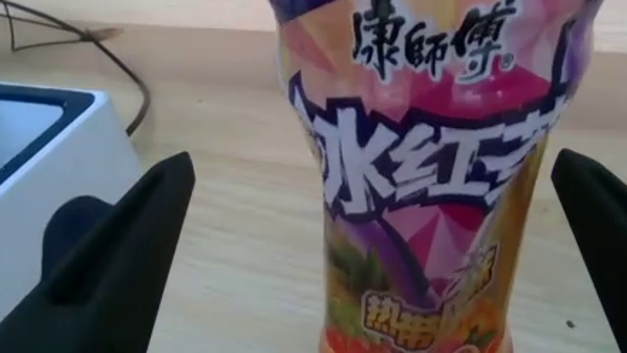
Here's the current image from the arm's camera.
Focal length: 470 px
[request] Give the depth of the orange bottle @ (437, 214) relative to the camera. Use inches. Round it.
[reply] 3
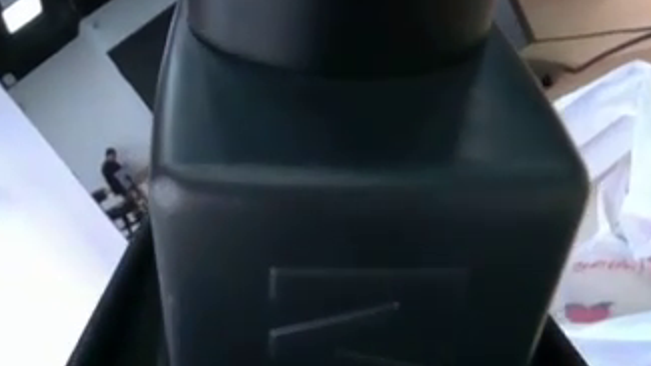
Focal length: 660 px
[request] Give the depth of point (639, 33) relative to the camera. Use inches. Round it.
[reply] 32
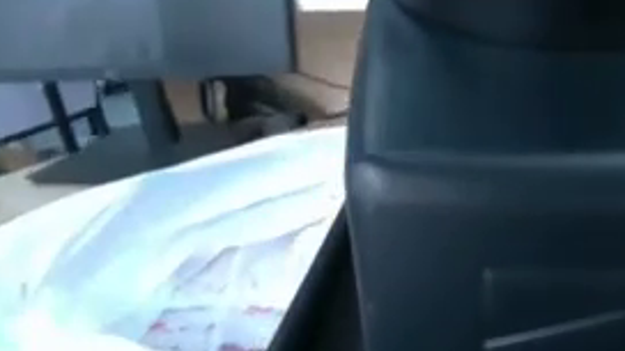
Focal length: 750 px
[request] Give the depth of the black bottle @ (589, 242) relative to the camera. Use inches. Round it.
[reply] 2
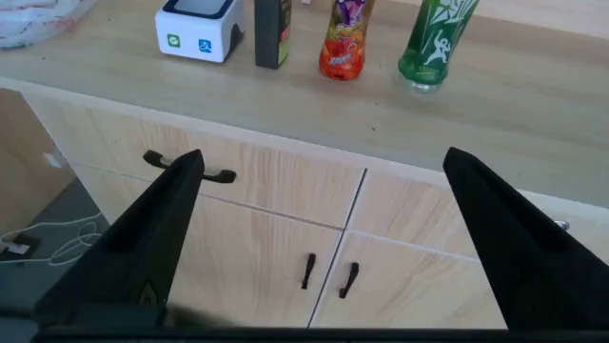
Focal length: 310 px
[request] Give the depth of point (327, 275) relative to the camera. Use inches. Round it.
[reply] 25
